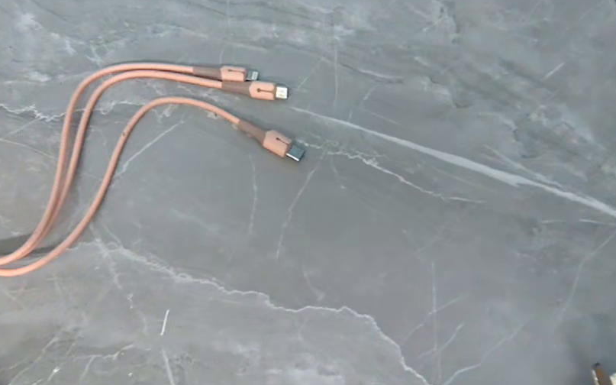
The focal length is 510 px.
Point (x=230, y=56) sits 30.3 centimetres from the camera.
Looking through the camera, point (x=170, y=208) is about 27.1 centimetres away.
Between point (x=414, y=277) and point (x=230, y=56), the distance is 15.6 centimetres.
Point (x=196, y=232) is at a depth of 26.6 centimetres.
